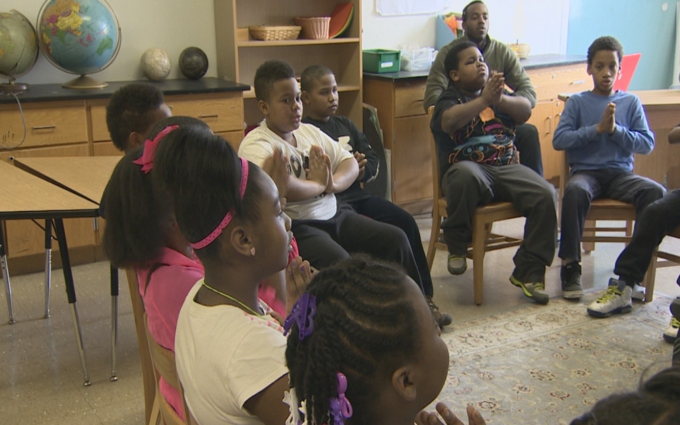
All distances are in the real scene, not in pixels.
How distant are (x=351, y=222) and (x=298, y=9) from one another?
7.18ft

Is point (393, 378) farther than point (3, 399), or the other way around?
point (3, 399)

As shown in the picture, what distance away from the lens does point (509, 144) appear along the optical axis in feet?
11.0

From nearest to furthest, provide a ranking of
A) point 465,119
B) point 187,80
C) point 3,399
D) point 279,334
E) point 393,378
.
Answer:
point 393,378
point 279,334
point 3,399
point 465,119
point 187,80

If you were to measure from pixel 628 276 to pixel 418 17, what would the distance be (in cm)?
259

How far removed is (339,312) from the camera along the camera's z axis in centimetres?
92

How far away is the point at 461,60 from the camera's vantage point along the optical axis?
10.8ft

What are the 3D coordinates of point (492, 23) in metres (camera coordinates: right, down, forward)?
(1.11, -1.37, 5.23)

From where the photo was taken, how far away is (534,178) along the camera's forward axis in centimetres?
322

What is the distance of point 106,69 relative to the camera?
4035 millimetres

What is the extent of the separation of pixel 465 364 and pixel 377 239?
558mm

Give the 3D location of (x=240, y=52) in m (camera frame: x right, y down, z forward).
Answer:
(-0.61, -0.98, 4.43)

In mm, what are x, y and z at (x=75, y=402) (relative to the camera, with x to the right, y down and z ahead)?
(-889, 637, 2420)

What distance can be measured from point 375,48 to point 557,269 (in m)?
2.04

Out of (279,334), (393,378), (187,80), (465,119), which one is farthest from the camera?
(187,80)

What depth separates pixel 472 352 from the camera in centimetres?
272

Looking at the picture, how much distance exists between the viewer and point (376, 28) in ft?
15.9

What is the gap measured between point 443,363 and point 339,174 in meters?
1.79

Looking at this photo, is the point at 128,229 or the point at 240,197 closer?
the point at 240,197

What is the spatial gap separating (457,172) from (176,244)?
1.88 meters

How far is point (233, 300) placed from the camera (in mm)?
1217

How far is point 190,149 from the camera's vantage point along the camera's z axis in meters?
1.21

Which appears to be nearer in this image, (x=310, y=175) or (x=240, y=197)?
(x=240, y=197)
